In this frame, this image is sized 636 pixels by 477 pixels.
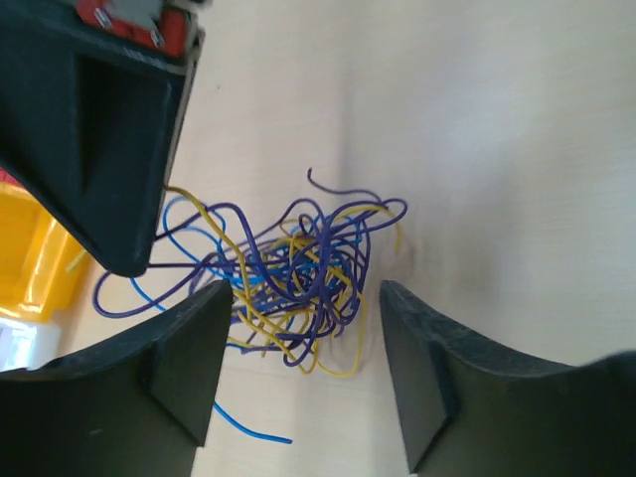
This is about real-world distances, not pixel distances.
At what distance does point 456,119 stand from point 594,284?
108mm

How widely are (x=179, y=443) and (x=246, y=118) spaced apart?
0.263 meters

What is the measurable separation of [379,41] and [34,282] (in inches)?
14.62

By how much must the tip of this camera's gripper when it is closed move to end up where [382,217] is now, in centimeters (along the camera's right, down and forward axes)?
(4.2, -3.2, 7.9)

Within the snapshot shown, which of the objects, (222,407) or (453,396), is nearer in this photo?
(453,396)

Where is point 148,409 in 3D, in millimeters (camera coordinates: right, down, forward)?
(-36, 34, 80)

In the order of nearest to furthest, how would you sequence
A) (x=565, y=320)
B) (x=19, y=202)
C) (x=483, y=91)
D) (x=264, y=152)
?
(x=565, y=320) → (x=483, y=91) → (x=264, y=152) → (x=19, y=202)

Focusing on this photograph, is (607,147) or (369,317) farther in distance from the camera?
(369,317)

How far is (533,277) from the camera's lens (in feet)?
0.587

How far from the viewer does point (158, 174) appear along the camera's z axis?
4.52 inches

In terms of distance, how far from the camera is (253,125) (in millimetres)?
305

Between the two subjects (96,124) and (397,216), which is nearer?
(96,124)

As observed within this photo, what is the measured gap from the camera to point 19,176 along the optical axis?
0.106m

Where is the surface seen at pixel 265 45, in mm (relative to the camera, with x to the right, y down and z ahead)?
(-45, -163, 317)

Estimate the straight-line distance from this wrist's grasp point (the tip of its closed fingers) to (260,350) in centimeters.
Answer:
11.9

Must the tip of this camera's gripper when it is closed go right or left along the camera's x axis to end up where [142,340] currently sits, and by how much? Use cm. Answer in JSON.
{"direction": "left", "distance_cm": 3.4}

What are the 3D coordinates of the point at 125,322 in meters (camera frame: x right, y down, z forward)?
(-0.176, 0.071, 0.349)

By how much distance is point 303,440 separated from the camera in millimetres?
227

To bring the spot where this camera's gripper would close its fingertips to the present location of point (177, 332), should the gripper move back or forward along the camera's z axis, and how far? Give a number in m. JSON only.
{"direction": "back", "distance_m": 0.054}

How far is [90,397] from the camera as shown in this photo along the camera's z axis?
6.0cm

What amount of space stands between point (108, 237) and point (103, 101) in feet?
0.139

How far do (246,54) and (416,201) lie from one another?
212mm

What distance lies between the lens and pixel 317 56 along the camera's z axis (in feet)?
0.926

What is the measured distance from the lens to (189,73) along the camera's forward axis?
99 millimetres

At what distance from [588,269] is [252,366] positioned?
19.8 cm

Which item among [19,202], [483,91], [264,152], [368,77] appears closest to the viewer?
[483,91]

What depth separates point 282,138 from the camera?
0.285m
